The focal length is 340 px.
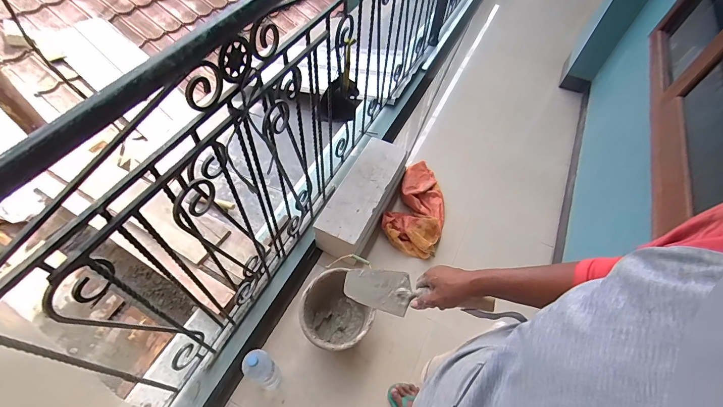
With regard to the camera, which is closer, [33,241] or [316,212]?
[316,212]

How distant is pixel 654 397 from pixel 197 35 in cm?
75.4

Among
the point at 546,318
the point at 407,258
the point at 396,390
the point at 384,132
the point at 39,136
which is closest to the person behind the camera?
the point at 546,318

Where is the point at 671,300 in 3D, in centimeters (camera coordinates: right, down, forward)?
(19.7, 6.2, 21.4)

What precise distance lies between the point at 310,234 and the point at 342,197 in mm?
223

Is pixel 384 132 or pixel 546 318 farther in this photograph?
pixel 384 132

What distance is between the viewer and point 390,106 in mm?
2038

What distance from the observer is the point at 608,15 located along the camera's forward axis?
199.5 centimetres

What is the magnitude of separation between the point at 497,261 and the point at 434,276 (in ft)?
4.479

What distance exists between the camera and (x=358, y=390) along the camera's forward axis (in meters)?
1.272

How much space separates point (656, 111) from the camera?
3.961 ft

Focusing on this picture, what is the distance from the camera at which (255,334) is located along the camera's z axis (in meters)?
1.325

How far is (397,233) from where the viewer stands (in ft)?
5.166

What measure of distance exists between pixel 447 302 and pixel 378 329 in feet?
2.715

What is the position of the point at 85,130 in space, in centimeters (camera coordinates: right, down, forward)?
(-41.1, -10.9, 50.4)

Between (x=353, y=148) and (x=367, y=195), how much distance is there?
38.1 cm

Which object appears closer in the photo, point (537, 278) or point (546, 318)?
point (546, 318)

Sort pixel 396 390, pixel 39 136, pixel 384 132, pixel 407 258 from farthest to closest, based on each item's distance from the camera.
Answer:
pixel 384 132, pixel 407 258, pixel 396 390, pixel 39 136

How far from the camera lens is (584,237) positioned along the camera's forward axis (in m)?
1.622

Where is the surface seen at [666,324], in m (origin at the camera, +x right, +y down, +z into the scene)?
(0.190, 0.075, 0.210)

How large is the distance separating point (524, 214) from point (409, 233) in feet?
2.396

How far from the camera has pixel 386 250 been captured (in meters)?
1.540

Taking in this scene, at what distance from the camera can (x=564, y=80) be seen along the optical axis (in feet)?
7.333
